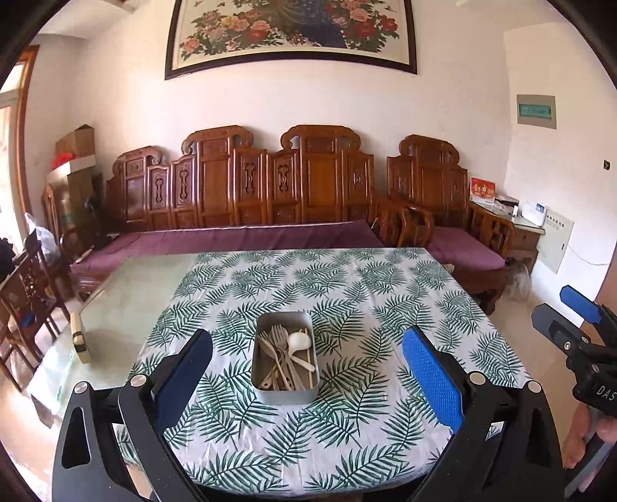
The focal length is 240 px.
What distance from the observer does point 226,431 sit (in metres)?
0.320

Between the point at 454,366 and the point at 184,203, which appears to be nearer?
the point at 454,366

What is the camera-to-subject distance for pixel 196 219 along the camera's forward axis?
1.496m

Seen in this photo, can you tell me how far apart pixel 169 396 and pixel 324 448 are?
355 mm

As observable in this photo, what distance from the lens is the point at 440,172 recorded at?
57.09 inches

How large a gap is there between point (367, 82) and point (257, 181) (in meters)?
1.038

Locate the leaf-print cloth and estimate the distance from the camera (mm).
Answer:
(347, 294), 684 mm

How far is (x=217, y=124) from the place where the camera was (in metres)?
1.332

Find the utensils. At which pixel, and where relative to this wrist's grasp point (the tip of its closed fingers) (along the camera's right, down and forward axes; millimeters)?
(286, 359), offset (-44, 164, 329)

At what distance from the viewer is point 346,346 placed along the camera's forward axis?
0.509 m

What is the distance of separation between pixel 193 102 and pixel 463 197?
6.937 feet

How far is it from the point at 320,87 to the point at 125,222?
5.769 ft

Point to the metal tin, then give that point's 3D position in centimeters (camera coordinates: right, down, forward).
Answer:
[284, 394], at (-4.0, 22.3, 35.8)

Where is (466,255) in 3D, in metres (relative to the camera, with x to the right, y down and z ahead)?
(0.870, -0.039, 1.100)

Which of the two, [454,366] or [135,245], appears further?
[135,245]

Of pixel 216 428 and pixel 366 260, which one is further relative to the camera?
pixel 366 260

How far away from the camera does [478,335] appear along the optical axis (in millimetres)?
500

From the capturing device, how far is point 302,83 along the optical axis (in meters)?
1.240

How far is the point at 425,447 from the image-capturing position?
0.278 metres

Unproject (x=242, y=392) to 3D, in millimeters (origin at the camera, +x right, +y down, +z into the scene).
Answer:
(-127, 250, 399)
